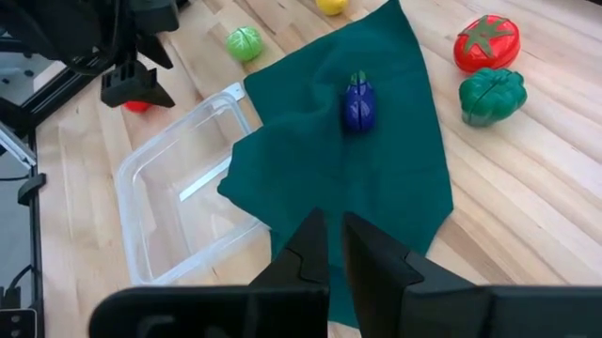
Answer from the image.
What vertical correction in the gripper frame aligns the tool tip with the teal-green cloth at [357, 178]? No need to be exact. 6 cm down
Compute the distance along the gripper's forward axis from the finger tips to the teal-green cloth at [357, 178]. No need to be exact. approximately 19 cm
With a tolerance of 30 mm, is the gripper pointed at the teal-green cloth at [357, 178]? no
